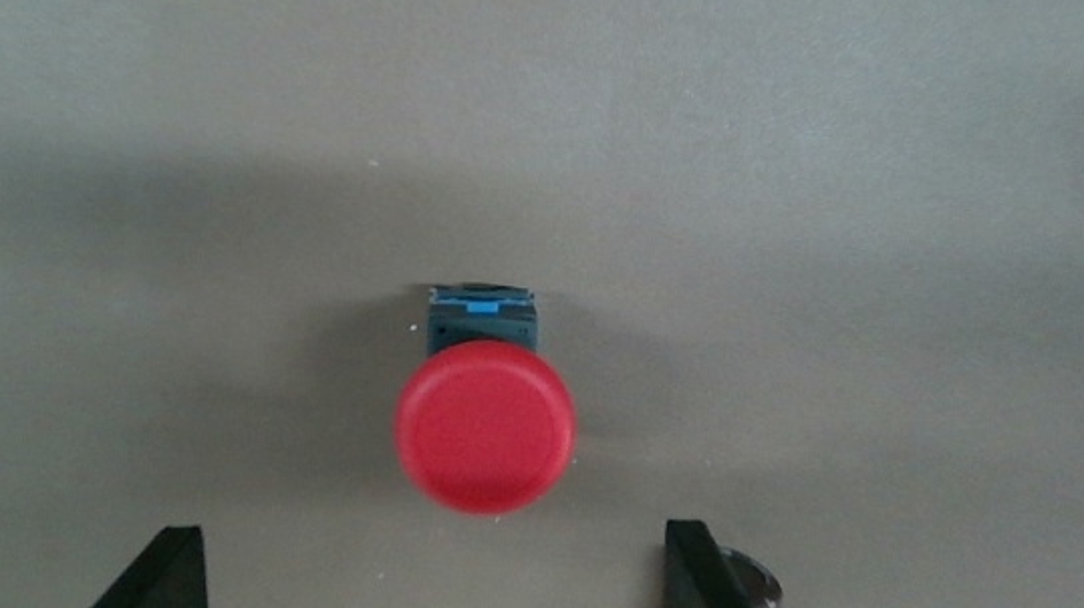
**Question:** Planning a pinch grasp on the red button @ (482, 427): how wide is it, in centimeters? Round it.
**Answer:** I'd estimate 4 centimeters.

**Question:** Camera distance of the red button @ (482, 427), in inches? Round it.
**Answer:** Roughly 6 inches.

